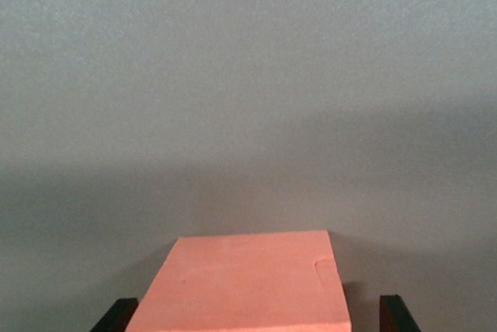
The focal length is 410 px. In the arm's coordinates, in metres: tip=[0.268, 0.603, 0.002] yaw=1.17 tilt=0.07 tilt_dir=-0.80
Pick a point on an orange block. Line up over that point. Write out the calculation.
Orange block: pixel (238, 304)
Going straight down, the gripper lands at: (262, 295)
Offset right in the image ~ -0.003 m
Offset up in the image ~ 0.024 m (measured parallel to the ground, though from here the point appears below the landing spot)
Image right, in the arm's axes = (cos(yaw), sin(yaw)) = (cos(1.17), sin(1.17)) = (0.390, 0.921)
Image up, in the arm's axes = (-sin(yaw), cos(yaw)) = (-0.921, 0.390)
Move = offset right * image right + offset up * image up = -0.003 * (0.390, 0.921) + 0.024 * (-0.921, 0.390) = (-0.023, 0.007) m
Target = tip + move = (0.268, 0.603) + (-0.023, 0.007) = (0.245, 0.610) m
Length of the move = sqrt((-0.023)**2 + 0.007**2) = 0.024 m
Lined up before moving (within 0.02 m)? 0.024 >= 0.02, so no
